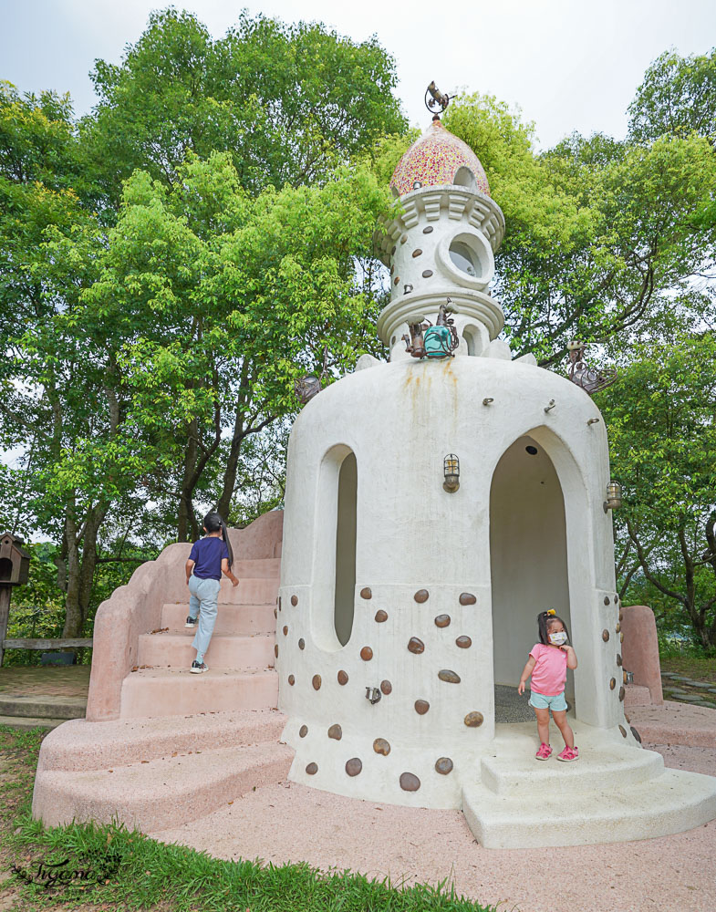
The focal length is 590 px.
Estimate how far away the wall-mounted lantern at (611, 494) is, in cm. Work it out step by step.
Edge pixels: (612, 480), (612, 510)
True size ≈ 28.3 cm
Size in pixels = 510 - 480 = 30 px
Depth = focal length * true size / size in pixels = 590 * 28.3 / 30 = 556.6 cm
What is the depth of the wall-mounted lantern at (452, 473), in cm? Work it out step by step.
Edge pixels: (451, 453), (451, 493)
True size ≈ 34.3 cm
Size in pixels = 493 - 453 = 40 px
Depth = focal length * true size / size in pixels = 590 * 34.3 / 40 = 505.9 cm
